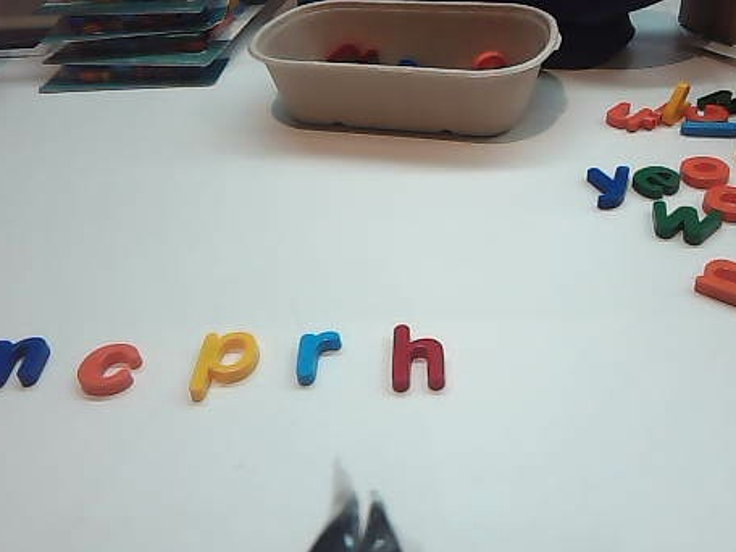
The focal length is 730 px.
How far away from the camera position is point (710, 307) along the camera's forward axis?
0.983 ft

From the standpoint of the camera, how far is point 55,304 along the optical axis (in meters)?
0.350

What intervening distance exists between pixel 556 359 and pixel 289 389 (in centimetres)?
10.5

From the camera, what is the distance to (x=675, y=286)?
312mm

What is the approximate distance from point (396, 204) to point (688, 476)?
0.201 metres

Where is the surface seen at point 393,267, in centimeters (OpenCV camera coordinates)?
(1.2, -0.4, 34.5)

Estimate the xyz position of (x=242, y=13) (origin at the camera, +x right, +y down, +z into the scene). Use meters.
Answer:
(-0.103, -0.217, 0.606)

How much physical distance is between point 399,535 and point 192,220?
21.8 cm

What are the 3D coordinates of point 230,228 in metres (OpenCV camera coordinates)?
(-0.071, -0.025, 0.384)

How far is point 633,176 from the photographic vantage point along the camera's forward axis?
14.73 inches

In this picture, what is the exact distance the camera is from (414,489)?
24.9 cm

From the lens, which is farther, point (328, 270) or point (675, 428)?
point (328, 270)

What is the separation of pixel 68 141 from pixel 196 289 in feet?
0.649

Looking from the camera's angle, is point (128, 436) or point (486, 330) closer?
point (128, 436)

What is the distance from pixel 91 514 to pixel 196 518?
36 millimetres

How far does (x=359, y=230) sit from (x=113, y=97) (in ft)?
0.844

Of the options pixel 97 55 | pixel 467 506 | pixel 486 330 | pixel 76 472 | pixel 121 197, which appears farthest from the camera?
pixel 97 55

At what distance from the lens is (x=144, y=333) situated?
32.8cm

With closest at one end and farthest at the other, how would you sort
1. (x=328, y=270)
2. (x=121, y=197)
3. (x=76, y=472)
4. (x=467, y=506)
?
(x=467, y=506) → (x=76, y=472) → (x=328, y=270) → (x=121, y=197)

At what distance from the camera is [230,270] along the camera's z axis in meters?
0.356

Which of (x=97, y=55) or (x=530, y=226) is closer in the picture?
(x=530, y=226)

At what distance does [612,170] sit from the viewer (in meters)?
0.392

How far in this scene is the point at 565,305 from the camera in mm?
311
